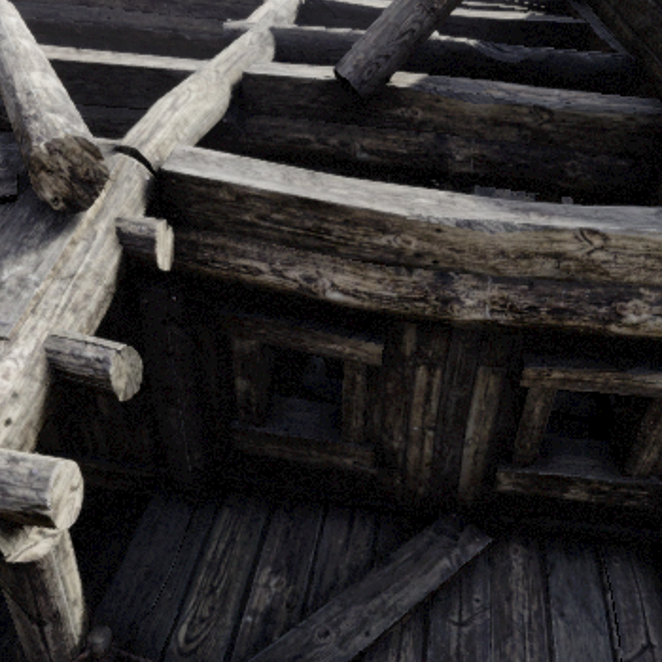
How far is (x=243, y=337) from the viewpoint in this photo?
494cm

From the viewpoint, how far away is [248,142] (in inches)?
260

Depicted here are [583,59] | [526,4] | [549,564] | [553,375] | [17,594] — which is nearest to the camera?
[17,594]

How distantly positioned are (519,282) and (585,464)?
77.2 inches

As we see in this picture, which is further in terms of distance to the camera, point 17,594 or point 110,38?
point 110,38

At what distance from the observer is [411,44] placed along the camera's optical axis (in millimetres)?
5953

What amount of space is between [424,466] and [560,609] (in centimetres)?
171

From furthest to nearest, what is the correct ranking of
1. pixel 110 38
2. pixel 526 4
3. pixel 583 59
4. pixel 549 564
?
pixel 526 4
pixel 110 38
pixel 583 59
pixel 549 564

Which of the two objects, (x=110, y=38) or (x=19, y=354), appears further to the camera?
(x=110, y=38)

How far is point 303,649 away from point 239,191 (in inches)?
138

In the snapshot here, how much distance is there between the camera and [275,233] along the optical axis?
14.4 ft

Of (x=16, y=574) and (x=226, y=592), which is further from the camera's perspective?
(x=226, y=592)

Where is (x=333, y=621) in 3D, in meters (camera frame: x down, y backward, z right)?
(2.42, -4.74, 0.02)

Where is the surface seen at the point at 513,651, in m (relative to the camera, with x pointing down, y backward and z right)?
(2.66, -4.70, 1.51)

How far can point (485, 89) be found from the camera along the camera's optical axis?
6233mm

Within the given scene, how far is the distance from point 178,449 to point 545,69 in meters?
5.91

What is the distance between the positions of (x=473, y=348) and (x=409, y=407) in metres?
0.79

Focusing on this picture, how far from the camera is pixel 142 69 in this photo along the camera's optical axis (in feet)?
20.8

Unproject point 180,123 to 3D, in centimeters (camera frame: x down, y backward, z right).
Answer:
(-156, -495, -117)

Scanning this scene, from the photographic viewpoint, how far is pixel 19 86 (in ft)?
14.1

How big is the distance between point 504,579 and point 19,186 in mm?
4917

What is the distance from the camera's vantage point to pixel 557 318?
4.30m

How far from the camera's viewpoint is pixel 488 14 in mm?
9447
